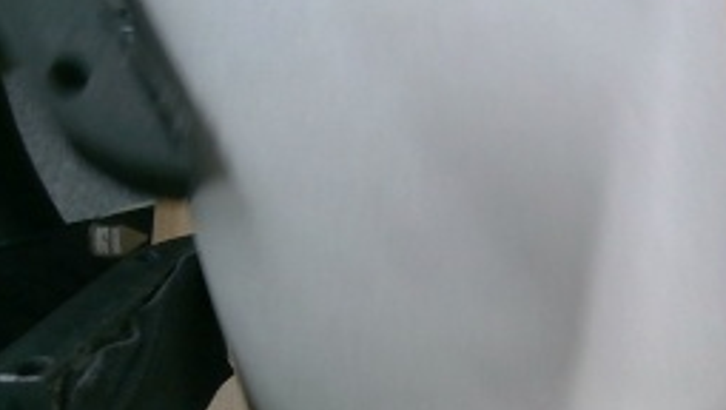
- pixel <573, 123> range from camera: 0.059 meters
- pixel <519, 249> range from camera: 0.063 meters
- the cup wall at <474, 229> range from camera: 0.062 meters
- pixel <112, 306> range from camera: 0.073 meters
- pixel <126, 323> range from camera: 0.071 meters
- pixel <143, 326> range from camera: 0.073 meters
